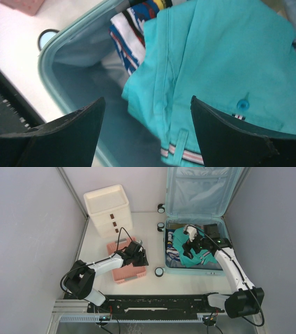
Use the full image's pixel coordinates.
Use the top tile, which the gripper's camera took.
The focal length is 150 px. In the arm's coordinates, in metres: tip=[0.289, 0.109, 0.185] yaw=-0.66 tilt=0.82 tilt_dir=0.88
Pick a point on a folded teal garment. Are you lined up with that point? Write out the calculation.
Folded teal garment: at (216, 52)
Going straight down, the gripper lands at: (146, 91)
Offset right in the picture ≈ 0.091 m
Offset up in the picture ≈ 0.056 m
Picture right, in the arm's axes = (cos(yaw), sin(yaw)) = (cos(-0.66), sin(-0.66)) = (0.790, -0.613)
Picture up, in the arm's axes = (-sin(yaw), cos(yaw)) = (0.613, 0.790)
Move = offset right × picture right + offset up × picture up = 0.091 × (0.790, -0.613) + 0.056 × (0.613, 0.790) = (0.106, -0.012) m
Goal = tip + move = (0.289, 0.109) + (0.106, -0.012) = (0.395, 0.097) m
Length of the move = √(0.106² + (-0.012)²) = 0.107 m
Lined up (within 0.02 m)? 0.107 ≥ 0.02, so no
